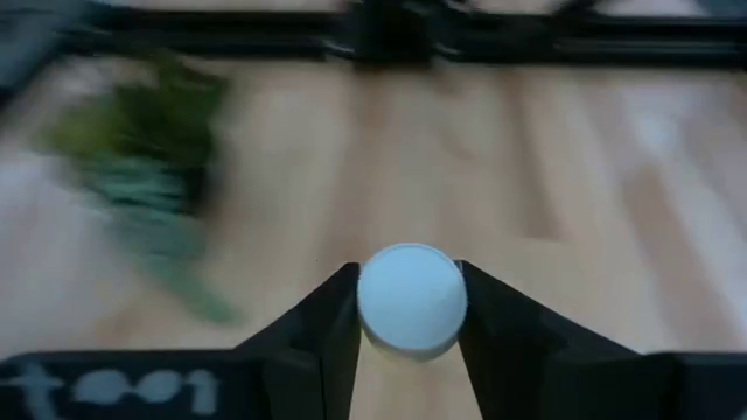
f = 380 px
**Would a ruler show the white cap at column 411, row 295 as wider than 4 cm? (Y/N)**
N

